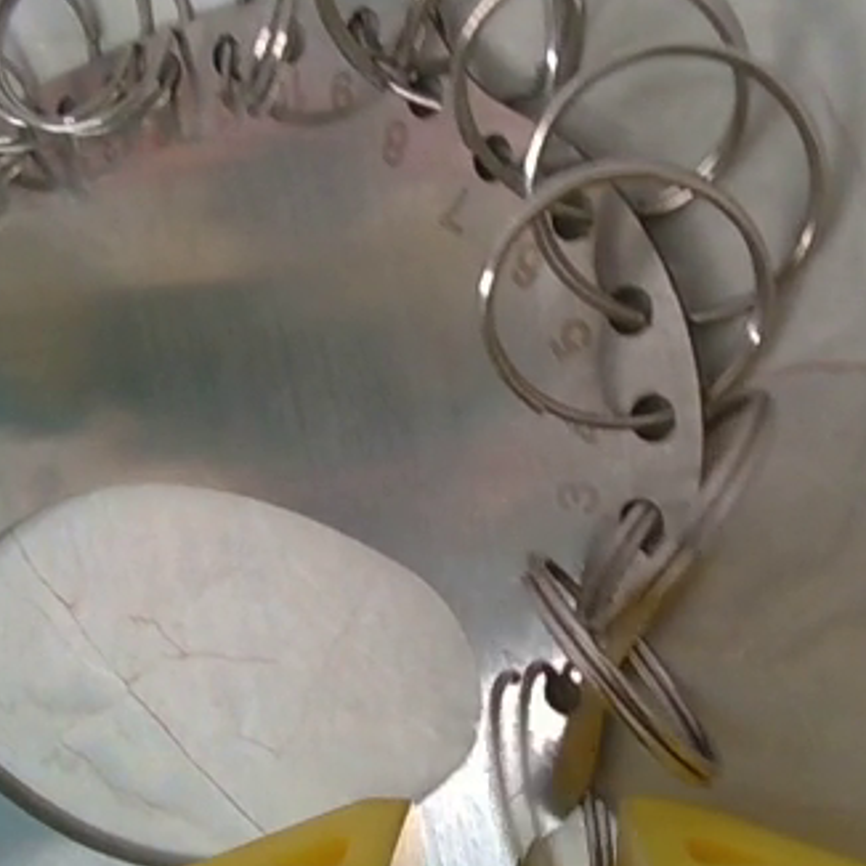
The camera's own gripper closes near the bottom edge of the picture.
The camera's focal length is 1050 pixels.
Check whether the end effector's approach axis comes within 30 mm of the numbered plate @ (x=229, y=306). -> no
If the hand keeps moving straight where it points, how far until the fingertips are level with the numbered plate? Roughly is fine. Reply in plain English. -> 44 mm forward.
